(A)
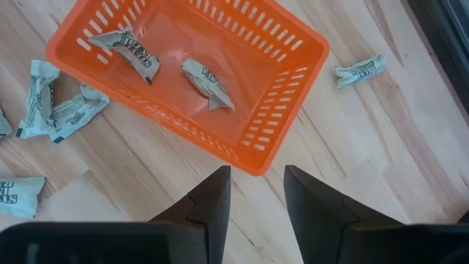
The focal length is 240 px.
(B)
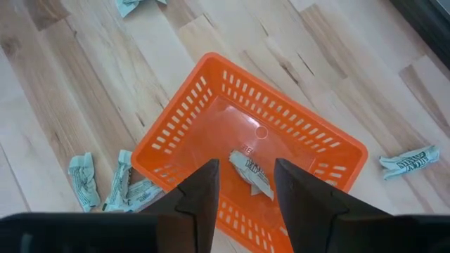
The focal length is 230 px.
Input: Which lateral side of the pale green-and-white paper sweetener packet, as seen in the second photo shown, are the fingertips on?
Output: left
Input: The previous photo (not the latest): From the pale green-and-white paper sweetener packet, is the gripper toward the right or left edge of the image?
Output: right
